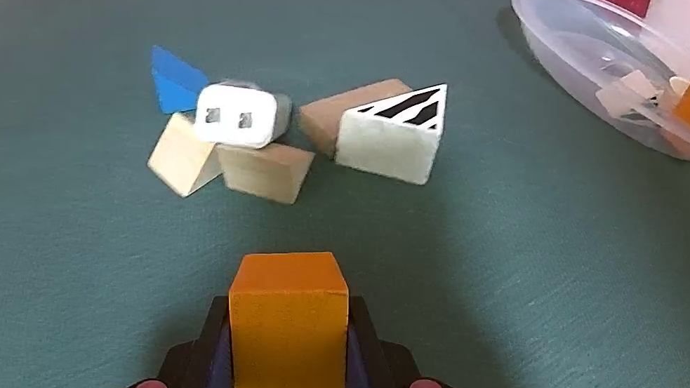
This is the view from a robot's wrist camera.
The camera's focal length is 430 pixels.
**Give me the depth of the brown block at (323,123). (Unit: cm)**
Close to 19.0 cm.

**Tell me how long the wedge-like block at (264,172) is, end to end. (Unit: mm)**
It's about 36 mm long.

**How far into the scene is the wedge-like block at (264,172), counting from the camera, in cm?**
Somewhere near 16.8 cm.

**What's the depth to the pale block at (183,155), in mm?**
178 mm.

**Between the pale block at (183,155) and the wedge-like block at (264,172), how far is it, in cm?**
~3.8 cm

